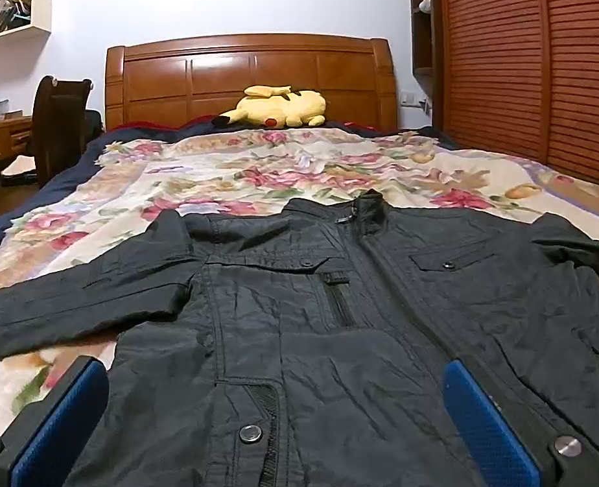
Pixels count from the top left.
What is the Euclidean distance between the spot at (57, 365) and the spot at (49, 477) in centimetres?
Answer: From the spot at (57, 365) to the spot at (49, 477) it is 23.9cm.
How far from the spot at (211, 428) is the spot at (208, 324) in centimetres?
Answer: The 3D distance between the spot at (208, 324) and the spot at (211, 428) comes to 11.5cm.
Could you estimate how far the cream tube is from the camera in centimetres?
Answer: There isn't a cream tube in this view.
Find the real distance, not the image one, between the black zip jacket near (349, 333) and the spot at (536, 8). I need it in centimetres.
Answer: The vector from the black zip jacket near (349, 333) to the spot at (536, 8) has a length of 118.8cm.
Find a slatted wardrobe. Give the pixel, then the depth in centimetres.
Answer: (576, 9), 74.7cm
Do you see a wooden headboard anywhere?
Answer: yes
